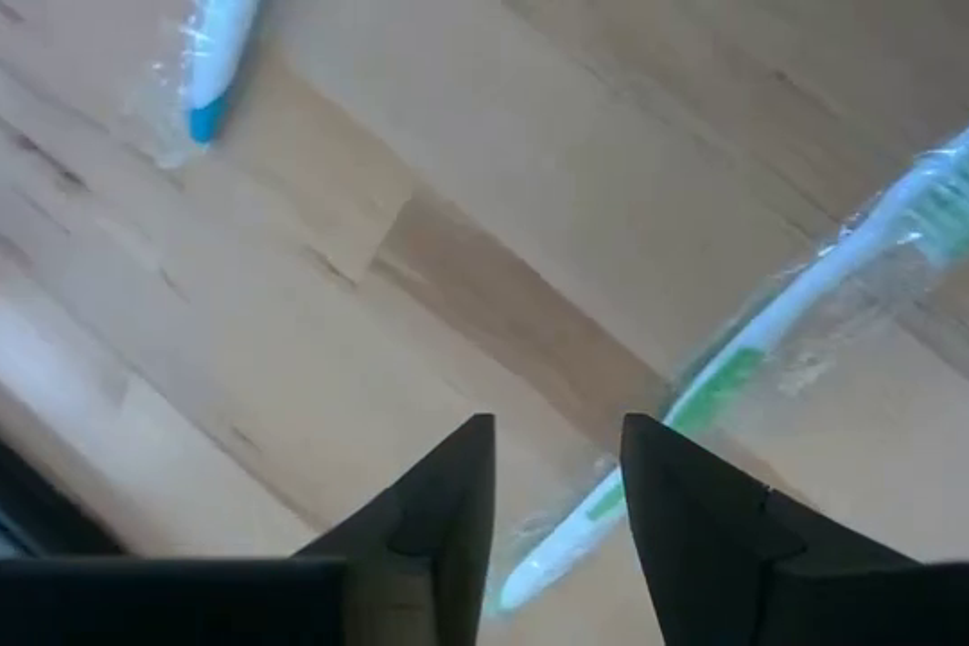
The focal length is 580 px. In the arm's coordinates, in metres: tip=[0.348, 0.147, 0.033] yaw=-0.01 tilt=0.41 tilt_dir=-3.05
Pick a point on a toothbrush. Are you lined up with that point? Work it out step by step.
Toothbrush: at (218, 38)
Going straight down, the gripper lands at: (623, 347)
Error right in the picture ≈ -0.109 m
Error up in the picture ≈ 0.073 m
Picture right, in the arm's axes = (cos(yaw), sin(yaw)) = (cos(-0.01), sin(-0.01)) = (1.000, -0.010)
Picture up, in the arm's axes = (-sin(yaw), cos(yaw)) = (0.010, 1.000)
Move = error right · picture right + error up · picture up = -0.109 · (1.000, -0.010) + 0.073 · (0.010, 1.000) = (-0.108, 0.074) m
Target = tip + move = (0.348, 0.147) + (-0.108, 0.074) = (0.240, 0.221) m
Distance to move = √((-0.108)² + 0.074²) = 0.131 m
Lined up (within 0.02 m)? 0.131 ≥ 0.02, so no
